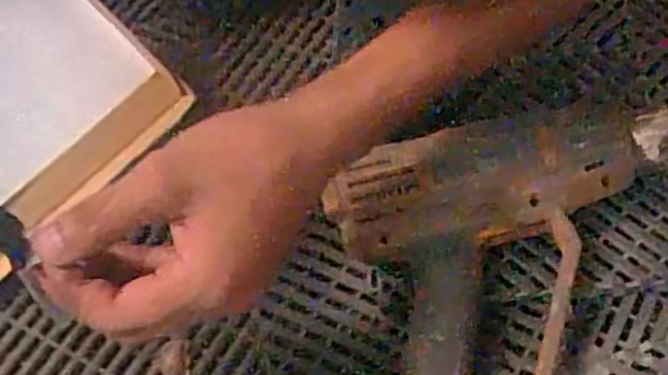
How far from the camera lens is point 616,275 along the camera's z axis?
44.1cm

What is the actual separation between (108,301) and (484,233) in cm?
21.0

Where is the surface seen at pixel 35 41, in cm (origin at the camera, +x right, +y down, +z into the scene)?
(-19.8, -9.9, 58.1)

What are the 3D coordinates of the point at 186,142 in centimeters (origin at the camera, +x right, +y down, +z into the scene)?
(-5.9, -1.8, 33.9)

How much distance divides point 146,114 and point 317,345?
0.715 feet

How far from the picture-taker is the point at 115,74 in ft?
1.921

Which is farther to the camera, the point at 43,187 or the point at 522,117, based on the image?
the point at 43,187

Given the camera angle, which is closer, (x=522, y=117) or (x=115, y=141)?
(x=522, y=117)

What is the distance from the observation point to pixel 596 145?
0.422m

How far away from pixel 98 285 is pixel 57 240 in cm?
2.4

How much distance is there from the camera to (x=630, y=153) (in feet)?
1.384

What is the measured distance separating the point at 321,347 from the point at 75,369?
16.6 centimetres

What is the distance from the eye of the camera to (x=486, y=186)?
43.7 cm

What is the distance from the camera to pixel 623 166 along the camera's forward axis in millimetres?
423

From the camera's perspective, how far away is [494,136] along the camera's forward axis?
0.435 m

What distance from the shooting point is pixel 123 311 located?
1.107 feet

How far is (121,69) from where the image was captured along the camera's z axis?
0.585m

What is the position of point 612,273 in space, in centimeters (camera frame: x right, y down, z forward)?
(17.6, 5.4, 44.1)

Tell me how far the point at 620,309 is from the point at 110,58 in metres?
0.401

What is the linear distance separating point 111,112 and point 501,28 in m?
0.298
